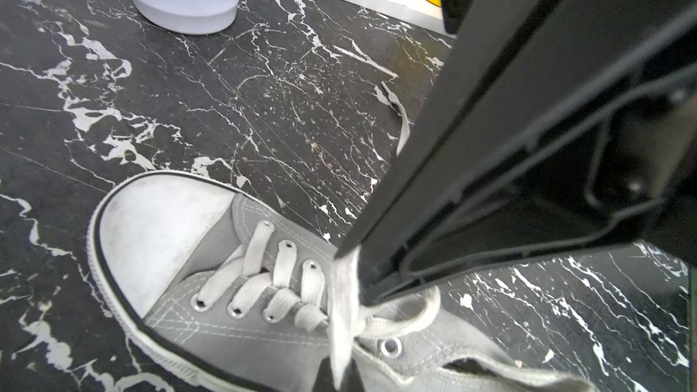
Question: What's the left-right and up-down distance between where the gripper is pointing and the white toe cap located at (155, 238)? (in centimetres) A rough figure will do.
Answer: left 9 / up 3

Question: How far forward is the white toe cap located at (155, 238), measured from the fingertips along where the gripper points? (in centimetres) A rough figure will do.
Answer: 4

